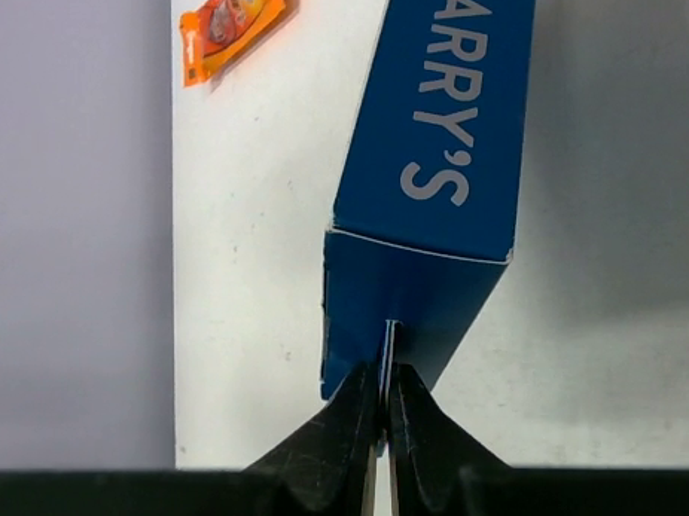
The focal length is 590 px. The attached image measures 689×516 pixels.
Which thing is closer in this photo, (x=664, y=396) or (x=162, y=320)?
(x=664, y=396)

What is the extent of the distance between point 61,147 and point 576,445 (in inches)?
25.50

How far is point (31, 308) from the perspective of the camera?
64.8 cm

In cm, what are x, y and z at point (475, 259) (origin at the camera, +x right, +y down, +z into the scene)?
(2.3, 0.0, 10.0)

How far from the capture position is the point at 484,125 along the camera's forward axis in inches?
4.42

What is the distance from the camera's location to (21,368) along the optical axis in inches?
25.02

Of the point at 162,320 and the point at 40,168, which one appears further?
the point at 162,320

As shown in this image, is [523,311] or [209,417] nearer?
[523,311]

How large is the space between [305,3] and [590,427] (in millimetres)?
355

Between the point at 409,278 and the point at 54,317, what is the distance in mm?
644

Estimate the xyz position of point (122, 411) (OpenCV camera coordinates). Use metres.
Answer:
(-0.255, 0.178, 0.684)

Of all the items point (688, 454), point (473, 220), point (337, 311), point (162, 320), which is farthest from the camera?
point (162, 320)

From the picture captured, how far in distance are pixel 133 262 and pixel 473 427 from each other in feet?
1.78

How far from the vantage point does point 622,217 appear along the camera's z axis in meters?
0.21

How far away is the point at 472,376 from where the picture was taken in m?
0.28

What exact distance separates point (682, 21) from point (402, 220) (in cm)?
16.2

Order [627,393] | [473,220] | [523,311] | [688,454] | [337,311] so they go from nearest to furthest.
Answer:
[473,220] < [337,311] < [688,454] < [627,393] < [523,311]

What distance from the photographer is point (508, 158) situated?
0.11 metres

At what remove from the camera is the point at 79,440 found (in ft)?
2.15

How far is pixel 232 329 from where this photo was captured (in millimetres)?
535

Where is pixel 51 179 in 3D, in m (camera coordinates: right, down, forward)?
(-0.324, -0.086, 0.675)

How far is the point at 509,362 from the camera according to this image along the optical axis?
256 mm

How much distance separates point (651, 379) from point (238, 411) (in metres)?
0.39
